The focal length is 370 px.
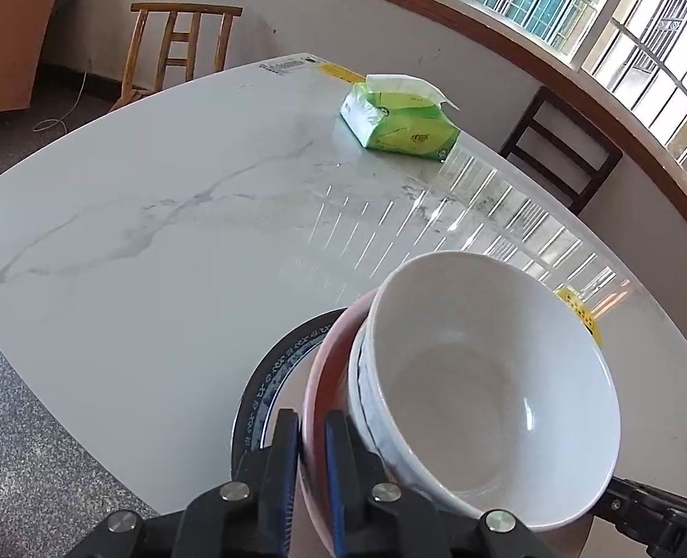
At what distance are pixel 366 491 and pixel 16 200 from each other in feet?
1.20

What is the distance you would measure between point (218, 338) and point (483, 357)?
16.1cm

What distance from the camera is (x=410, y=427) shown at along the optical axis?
0.14 meters

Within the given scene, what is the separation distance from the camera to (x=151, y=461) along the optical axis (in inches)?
6.48

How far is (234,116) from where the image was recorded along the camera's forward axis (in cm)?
40.8

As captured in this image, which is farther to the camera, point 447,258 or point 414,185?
point 414,185

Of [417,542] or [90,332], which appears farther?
[90,332]

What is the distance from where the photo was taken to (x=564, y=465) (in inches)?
4.97

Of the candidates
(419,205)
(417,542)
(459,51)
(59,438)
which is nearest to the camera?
(417,542)

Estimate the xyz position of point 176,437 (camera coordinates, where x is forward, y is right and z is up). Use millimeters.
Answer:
(179, -94, -88)

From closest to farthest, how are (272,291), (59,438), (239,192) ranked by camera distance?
1. (272,291)
2. (239,192)
3. (59,438)

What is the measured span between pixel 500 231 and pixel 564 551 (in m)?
0.39

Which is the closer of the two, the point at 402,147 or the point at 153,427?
the point at 153,427

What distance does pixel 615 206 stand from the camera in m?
1.01

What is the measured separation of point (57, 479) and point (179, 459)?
2.647 ft

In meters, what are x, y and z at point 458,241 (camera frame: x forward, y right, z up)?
(0.388, 0.125, 0.043)

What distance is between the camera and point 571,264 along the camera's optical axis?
48.0 centimetres

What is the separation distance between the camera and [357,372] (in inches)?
4.52

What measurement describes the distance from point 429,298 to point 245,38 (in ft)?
4.72

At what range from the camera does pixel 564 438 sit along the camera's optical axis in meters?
0.14

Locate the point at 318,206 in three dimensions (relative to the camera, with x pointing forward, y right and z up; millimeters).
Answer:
(343, -23, 69)

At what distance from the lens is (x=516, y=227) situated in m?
0.47

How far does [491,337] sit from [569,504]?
8.5 centimetres
